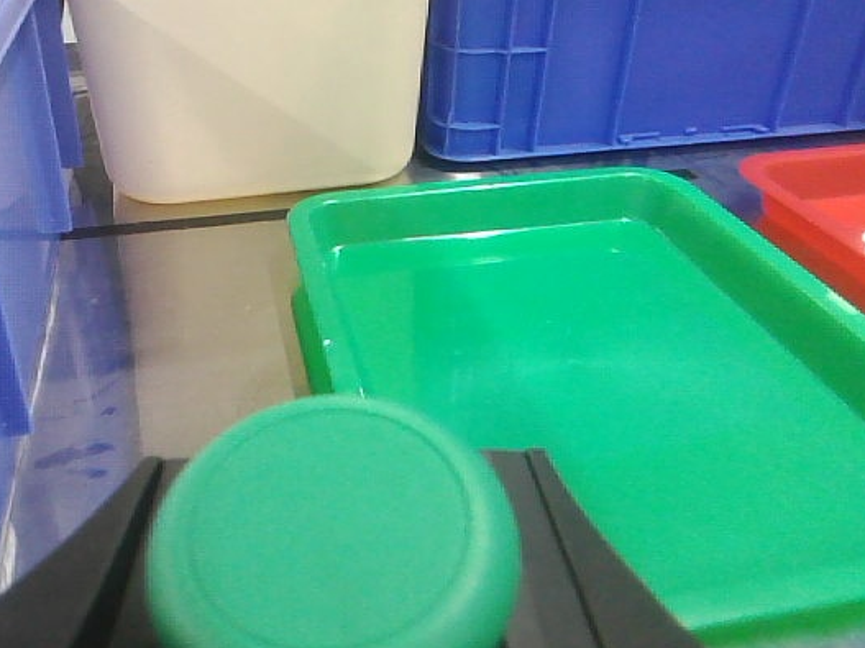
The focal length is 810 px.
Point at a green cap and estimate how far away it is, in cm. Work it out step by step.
Location: (335, 553)
Endpoints: (148, 564), (519, 564)
Size in the image = 519 - 148 = 371 px
True size ≈ 3.4 cm
Depth = focal length × true size / size in the image = 810 × 3.4 / 371 = 7.4 cm
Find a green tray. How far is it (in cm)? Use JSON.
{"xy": [594, 315], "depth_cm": 44.2}
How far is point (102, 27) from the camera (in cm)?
48.5
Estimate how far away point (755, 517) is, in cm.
32.0
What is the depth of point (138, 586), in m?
0.09
